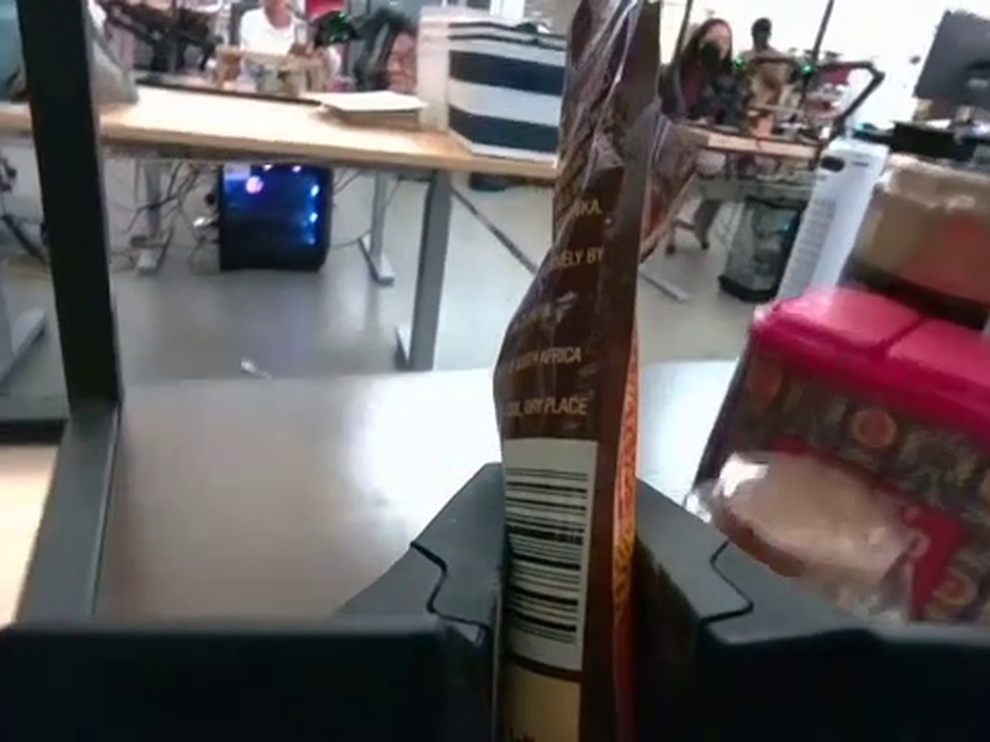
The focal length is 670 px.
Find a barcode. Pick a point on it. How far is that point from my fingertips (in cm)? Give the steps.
Where the fingertips would meet: pixel (538, 493), depth ≈ 11.0 cm
Barcode: pixel (547, 464), depth ≈ 7.8 cm
Forward = object depth - fingertip depth = 7.8 - 11.0 = -3.2 cm
Right of the fingertips ≈ -0.2 cm
Down from the fingertips ≈ -0.9 cm
Straight-line distance = √(forward² + right² + down²) = √((-3.2)² + (-0.2)² + (-0.9)²) = 3.3 cm
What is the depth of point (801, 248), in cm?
207.9
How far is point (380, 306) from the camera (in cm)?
283.9
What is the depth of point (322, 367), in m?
2.26
